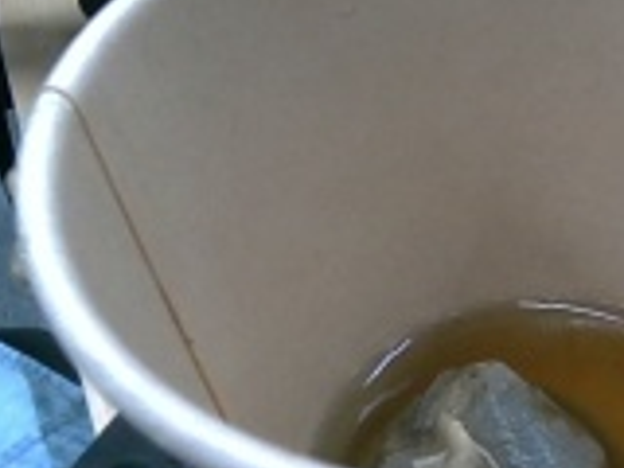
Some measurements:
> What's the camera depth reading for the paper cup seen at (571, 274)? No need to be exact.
about 119mm
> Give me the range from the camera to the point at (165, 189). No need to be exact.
about 80mm
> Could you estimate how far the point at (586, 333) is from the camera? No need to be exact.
about 119mm
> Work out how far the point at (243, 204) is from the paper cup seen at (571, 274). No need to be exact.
about 54mm
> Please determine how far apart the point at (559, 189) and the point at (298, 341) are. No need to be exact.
about 39mm
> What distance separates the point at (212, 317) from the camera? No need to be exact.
about 88mm
